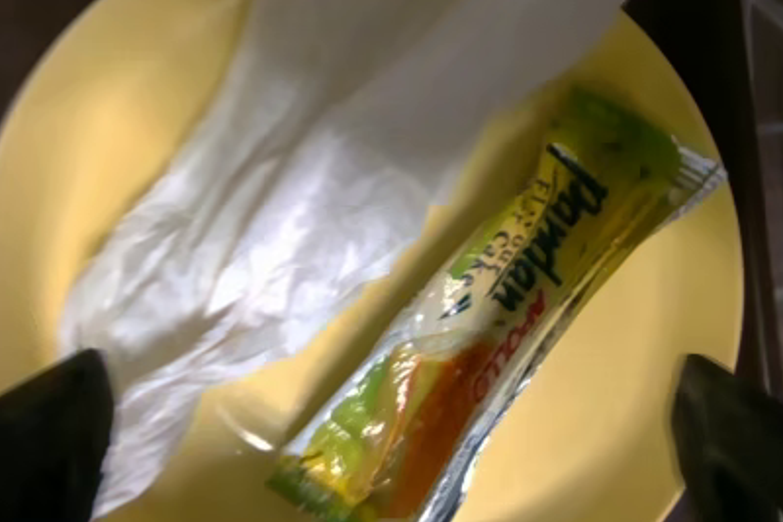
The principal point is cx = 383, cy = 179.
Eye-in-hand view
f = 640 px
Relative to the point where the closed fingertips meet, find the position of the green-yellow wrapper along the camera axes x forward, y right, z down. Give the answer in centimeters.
6.3, 3.1, -0.5
